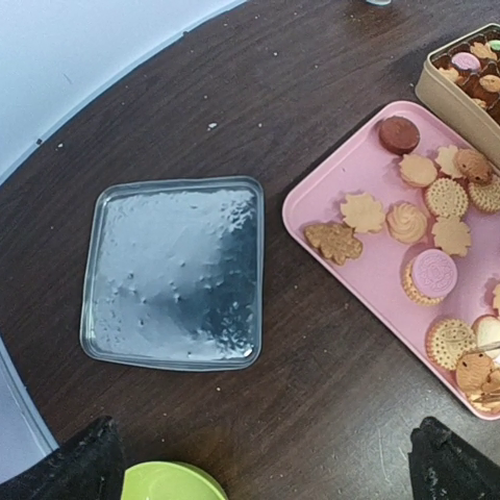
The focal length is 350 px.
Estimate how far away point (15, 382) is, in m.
0.325
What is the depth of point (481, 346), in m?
0.277
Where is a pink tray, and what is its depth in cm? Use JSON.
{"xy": [361, 167], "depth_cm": 34.5}
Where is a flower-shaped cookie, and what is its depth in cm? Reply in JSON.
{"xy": [331, 239], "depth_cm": 31.6}
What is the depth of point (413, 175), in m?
0.321
